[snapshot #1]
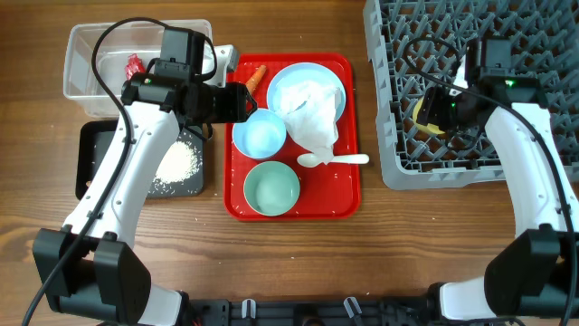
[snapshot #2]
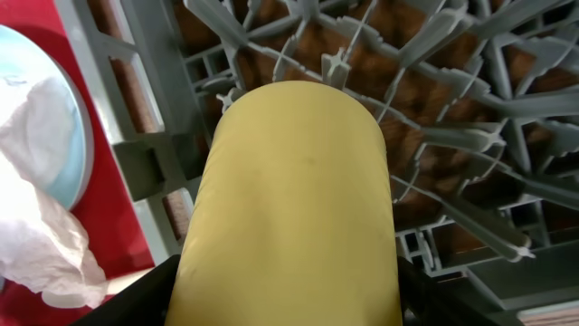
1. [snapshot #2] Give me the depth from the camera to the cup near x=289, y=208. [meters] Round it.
0.07 m.
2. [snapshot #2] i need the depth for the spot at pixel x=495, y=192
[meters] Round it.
0.21 m.
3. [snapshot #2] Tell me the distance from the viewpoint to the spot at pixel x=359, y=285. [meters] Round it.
0.07 m.
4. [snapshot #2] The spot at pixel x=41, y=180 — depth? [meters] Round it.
0.21 m.
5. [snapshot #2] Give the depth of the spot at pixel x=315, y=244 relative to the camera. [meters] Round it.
0.07 m.
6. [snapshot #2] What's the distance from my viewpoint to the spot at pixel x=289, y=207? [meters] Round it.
0.07 m.
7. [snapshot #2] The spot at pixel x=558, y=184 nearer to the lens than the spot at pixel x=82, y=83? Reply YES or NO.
YES.
